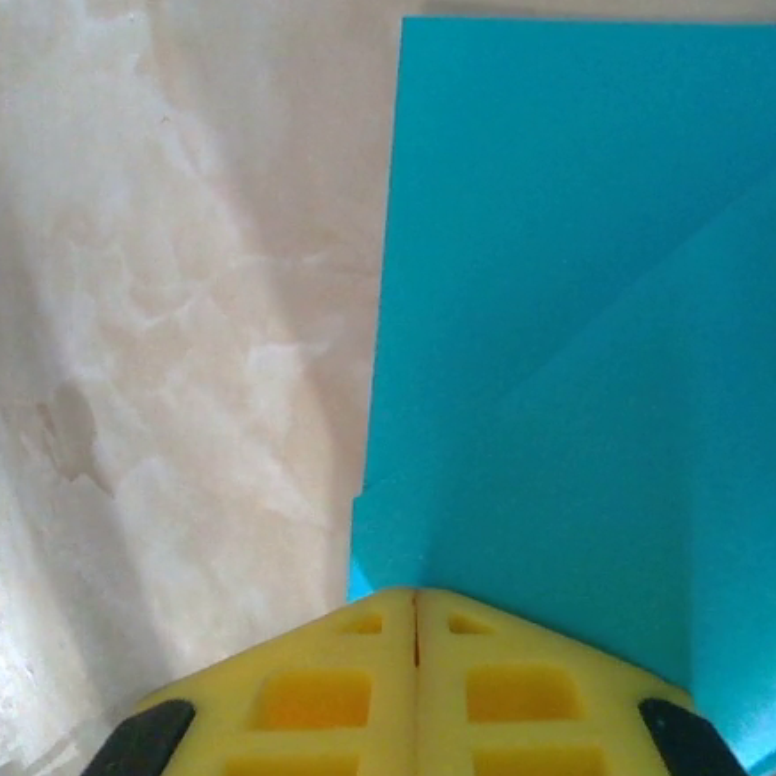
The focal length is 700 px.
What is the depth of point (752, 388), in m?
0.059
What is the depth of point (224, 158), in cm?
10.8
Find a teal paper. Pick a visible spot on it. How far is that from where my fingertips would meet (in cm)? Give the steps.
Where the fingertips would meet: at (415, 626), depth ≈ 9.3 cm
Teal paper: at (677, 403), depth ≈ 6.4 cm
Forward = object depth - fingertip depth = 6.4 - 9.3 = -2.9 cm
Right of the fingertips ≈ 2.4 cm
Down from the fingertips ≈ -3.2 cm
Distance = sqrt(forward^2 + right^2 + down^2) = sqrt((-2.9)^2 + 2.4^2 + (-3.2)^2) = 4.9 cm
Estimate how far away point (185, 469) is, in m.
0.136
